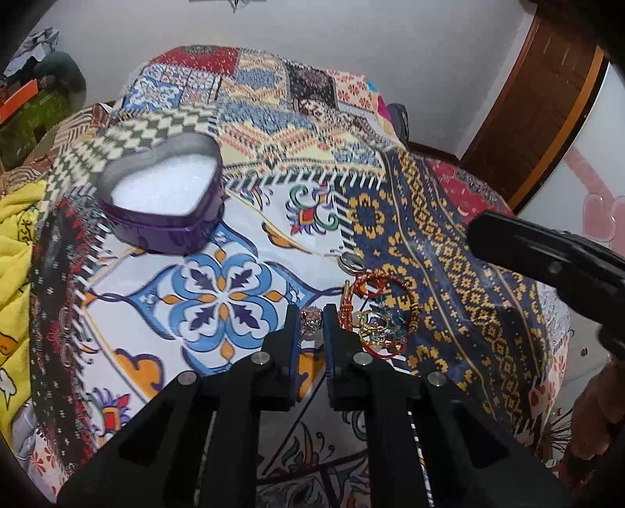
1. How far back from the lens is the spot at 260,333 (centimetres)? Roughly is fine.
12 cm.
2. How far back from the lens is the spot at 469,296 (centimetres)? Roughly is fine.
18 cm.
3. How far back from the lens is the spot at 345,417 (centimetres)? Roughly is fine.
11 cm.
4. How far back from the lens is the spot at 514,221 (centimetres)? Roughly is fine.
6 cm.
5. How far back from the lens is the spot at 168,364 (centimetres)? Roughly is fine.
9 cm.
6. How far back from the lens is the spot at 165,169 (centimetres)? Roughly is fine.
15 cm.
